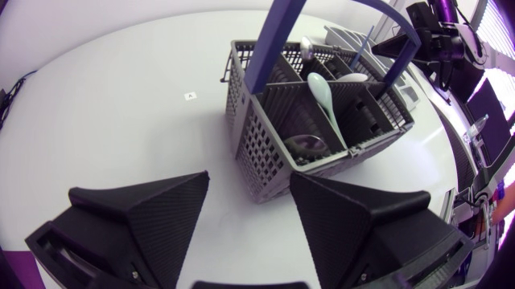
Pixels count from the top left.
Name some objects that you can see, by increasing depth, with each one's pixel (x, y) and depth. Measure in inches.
1. metal spoon: [319, 87], 6.0 in
2. metal spoon: [306, 48], 7.5 in
3. white spoon: [351, 77], 7.6 in
4. gray cutlery basket: [369, 122], 8.0 in

